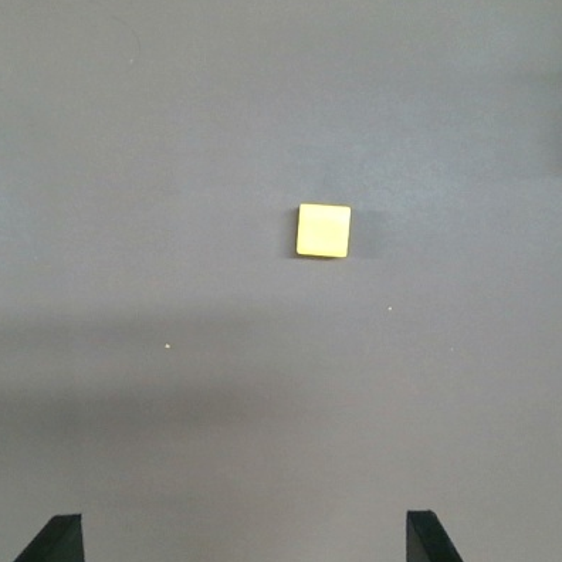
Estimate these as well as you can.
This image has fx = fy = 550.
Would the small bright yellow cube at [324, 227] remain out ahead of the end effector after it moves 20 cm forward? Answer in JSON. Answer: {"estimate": true}
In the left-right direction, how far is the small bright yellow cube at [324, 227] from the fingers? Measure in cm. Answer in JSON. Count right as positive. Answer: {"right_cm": 5.8}
